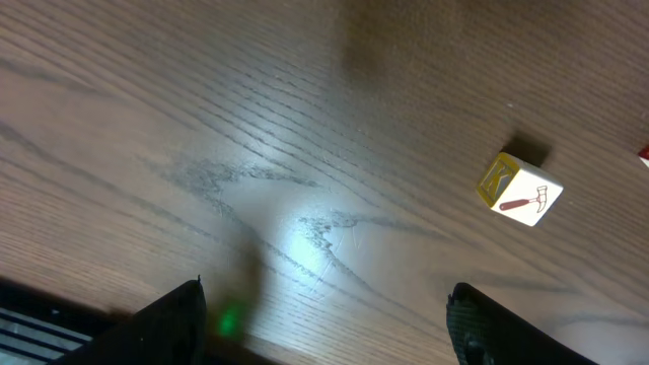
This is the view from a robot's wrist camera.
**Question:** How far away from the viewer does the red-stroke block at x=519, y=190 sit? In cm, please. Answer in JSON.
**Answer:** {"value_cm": 19.1}

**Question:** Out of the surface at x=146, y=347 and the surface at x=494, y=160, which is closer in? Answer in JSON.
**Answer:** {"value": "surface at x=146, y=347"}

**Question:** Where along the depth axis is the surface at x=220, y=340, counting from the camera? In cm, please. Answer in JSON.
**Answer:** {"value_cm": 30.0}

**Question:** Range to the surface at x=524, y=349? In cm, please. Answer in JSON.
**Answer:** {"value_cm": 6.1}

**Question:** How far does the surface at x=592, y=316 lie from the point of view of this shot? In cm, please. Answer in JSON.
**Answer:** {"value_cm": 26.4}

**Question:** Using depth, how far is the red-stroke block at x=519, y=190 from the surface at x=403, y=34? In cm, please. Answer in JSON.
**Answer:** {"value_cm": 11.3}

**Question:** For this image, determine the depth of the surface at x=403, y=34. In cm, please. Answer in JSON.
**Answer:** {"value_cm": 18.9}

